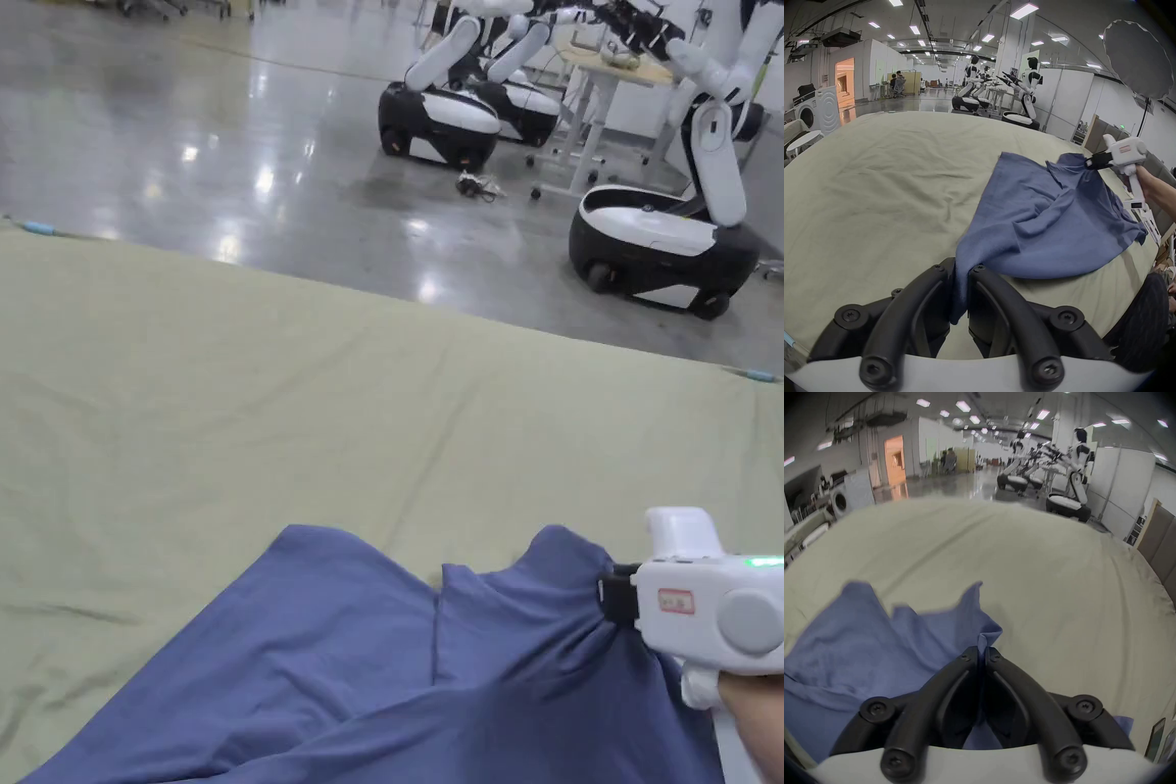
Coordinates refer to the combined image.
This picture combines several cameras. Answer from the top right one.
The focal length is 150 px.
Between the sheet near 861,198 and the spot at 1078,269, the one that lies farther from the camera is the sheet near 861,198.
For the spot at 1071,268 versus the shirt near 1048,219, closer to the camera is the spot at 1071,268.
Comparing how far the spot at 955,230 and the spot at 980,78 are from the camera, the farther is the spot at 980,78.
